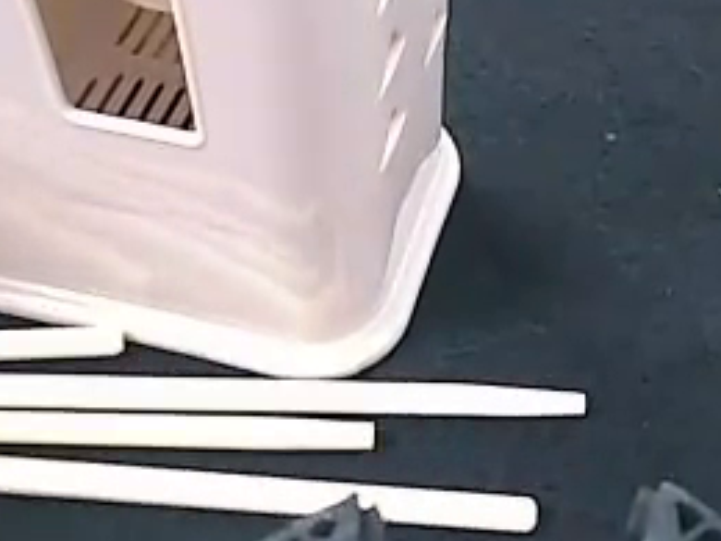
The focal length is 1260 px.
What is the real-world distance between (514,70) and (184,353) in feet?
0.303

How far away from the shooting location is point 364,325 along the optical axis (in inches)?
8.92

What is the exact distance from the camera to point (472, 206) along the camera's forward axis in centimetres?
24.2

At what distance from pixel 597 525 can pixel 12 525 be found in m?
0.095

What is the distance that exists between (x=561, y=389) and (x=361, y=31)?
0.073 metres

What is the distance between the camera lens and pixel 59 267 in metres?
0.235

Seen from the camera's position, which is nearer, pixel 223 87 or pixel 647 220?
pixel 223 87

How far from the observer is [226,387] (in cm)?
22.1

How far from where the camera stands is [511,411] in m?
0.214

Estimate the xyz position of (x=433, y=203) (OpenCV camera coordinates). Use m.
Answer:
(0.014, -0.013, 0.241)

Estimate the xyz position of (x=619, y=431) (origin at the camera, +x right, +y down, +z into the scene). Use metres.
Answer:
(0.044, 0.027, 0.211)

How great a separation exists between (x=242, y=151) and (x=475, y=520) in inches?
2.76

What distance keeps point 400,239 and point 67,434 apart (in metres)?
0.068

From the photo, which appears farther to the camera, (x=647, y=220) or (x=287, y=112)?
(x=647, y=220)

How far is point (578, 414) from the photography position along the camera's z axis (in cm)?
21.3

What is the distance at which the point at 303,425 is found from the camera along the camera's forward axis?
8.49 inches

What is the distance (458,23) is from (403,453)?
0.105m

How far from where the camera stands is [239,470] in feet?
0.695

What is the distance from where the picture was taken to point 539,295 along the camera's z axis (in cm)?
22.9

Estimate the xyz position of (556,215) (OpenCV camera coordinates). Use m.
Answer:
(0.038, -0.011, 0.240)
